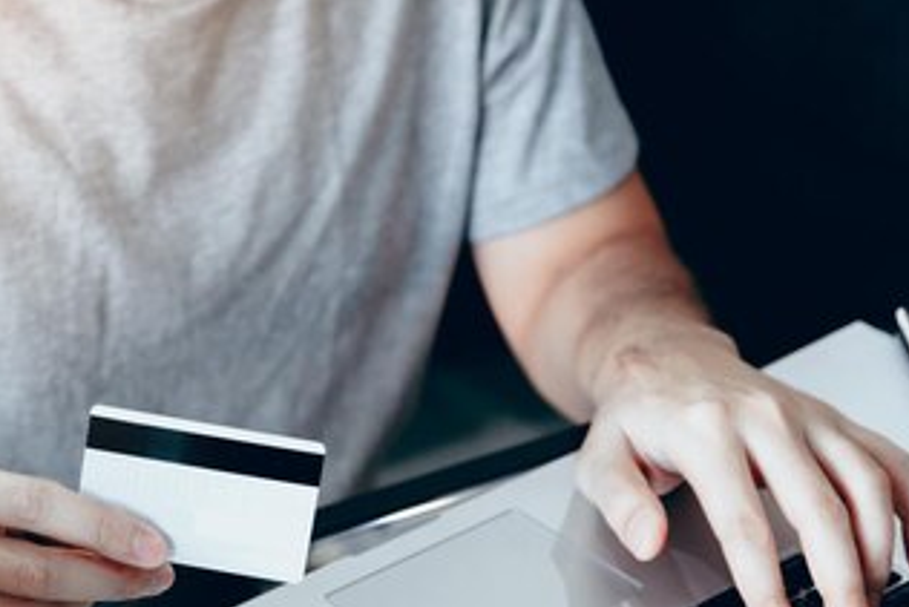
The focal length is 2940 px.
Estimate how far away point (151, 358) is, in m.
1.50
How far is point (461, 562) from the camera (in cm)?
118.6
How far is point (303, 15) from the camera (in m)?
1.45
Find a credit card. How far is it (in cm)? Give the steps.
Location: (208, 487)
Opposite edges: (87, 441), (312, 527)
Apparent span = sqrt((312 - 87)^2 + (527 - 441)^2) = 241 px
Actual span ≈ 8.9 cm
Depth = focal length * actual span / apparent span = 2940 * 8.9 / 241 = 108.6 cm
